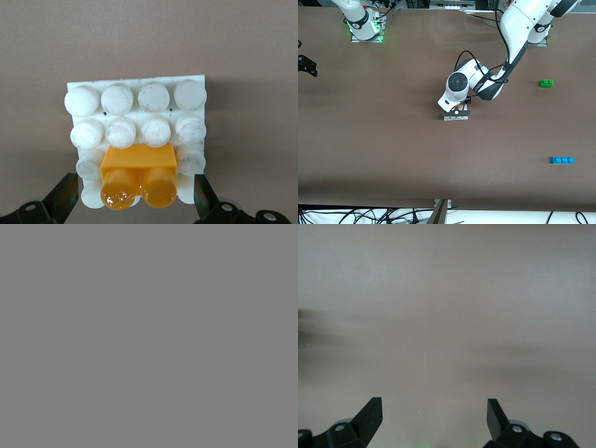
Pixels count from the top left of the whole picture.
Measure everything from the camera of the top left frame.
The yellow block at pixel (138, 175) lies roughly 0.5 cm from the fingertips.
